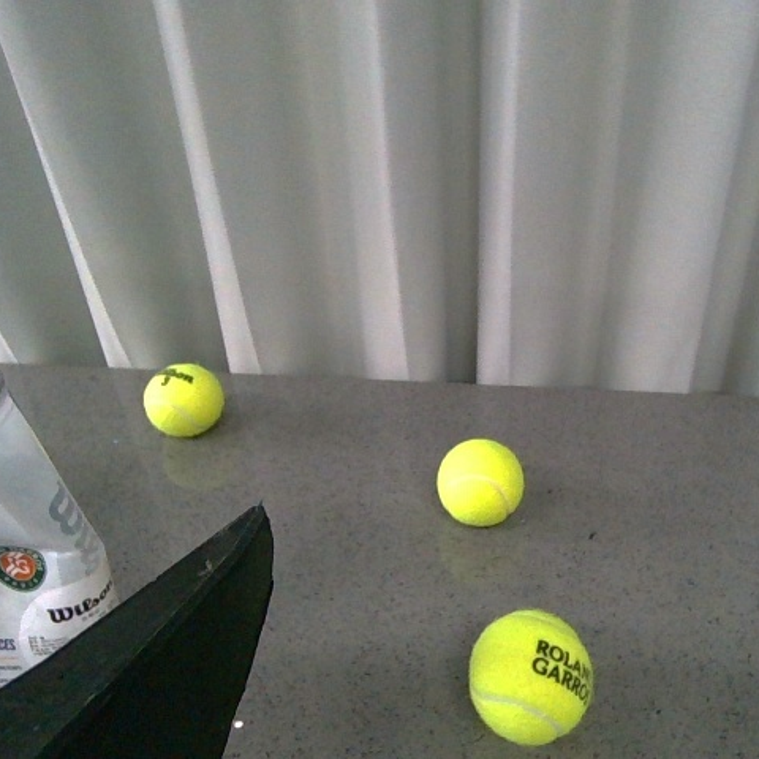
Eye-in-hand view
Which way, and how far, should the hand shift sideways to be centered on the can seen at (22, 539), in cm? 20.3 to the left
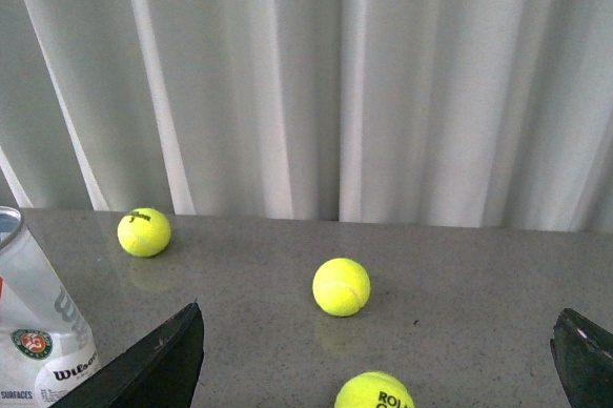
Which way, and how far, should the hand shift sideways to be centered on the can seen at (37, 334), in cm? 20.8 to the left
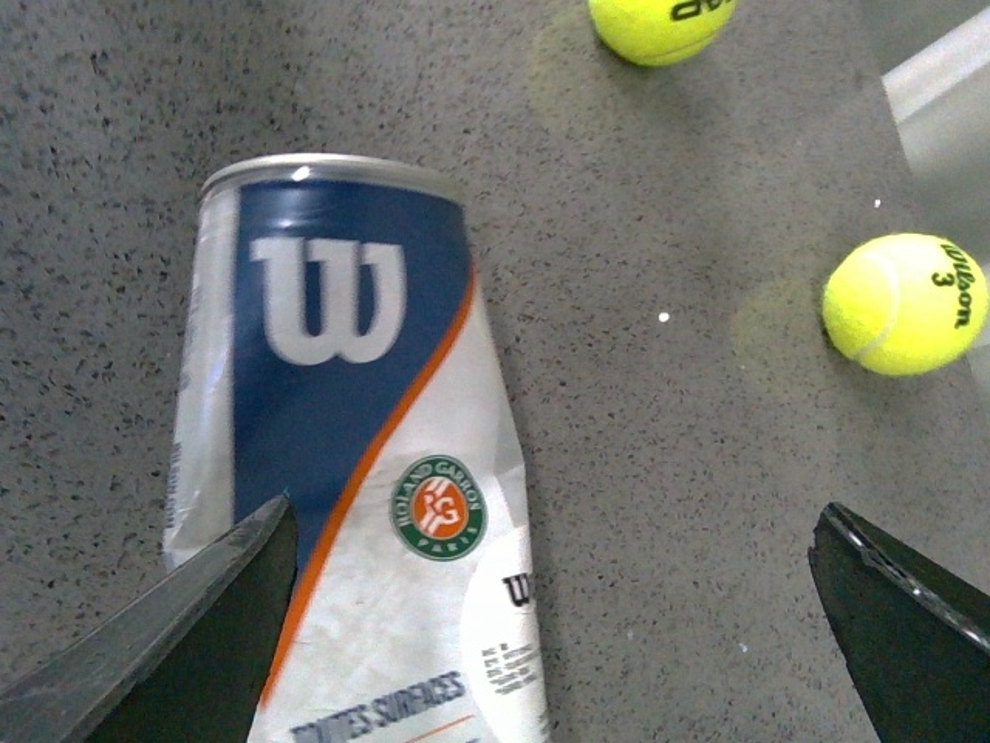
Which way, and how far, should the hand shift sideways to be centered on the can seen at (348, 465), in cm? 4.5 to the left
